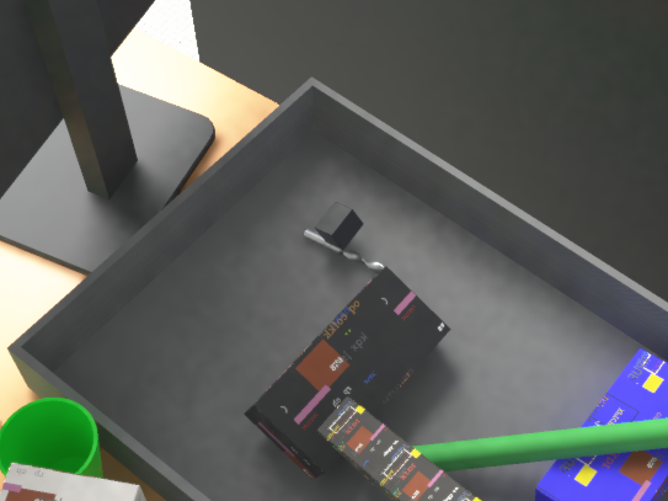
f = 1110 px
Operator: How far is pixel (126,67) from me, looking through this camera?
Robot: ~1245 millimeters
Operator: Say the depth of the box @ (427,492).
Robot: ~823 millimeters
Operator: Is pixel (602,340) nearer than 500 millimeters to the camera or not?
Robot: no
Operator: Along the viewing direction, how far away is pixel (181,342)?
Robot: ~1052 millimeters
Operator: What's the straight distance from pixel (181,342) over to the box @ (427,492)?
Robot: ~326 millimeters
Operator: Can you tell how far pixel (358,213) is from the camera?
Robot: ~1131 millimeters
